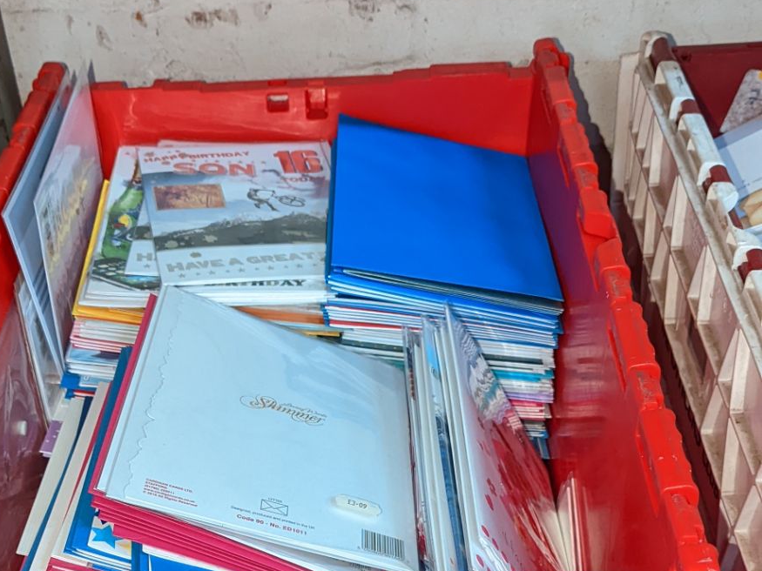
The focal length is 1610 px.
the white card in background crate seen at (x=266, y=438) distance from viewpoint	84.7 centimeters
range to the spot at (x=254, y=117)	103.7 centimeters
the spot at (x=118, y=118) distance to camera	103.8 centimeters
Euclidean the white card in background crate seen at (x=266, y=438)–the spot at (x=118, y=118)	30.5 centimeters
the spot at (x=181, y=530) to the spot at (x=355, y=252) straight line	22.9 centimeters
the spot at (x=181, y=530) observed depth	79.3 centimeters
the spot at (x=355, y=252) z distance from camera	93.0 centimeters
